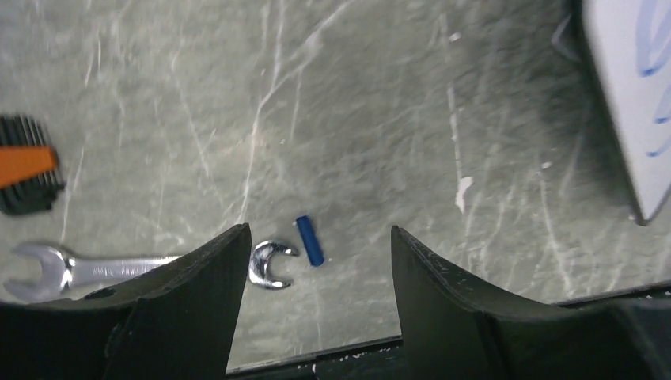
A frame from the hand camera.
Prompt: With the wrist camera held in place, toward which side should the whiteboard @ (x=625, y=24) be moved to centre it horizontally in the image?
A: left
B: right
Response: A

Prompt: With fingertips that can travel 60 centimeters in a straight line, would the gripper manage to reach the wrench @ (x=70, y=272)?
A: Yes
B: No
Response: A

Prompt: In the image, is the wrench @ (x=70, y=272) up or down from the whiteboard @ (x=625, y=24)?
A: up
B: down
Response: B

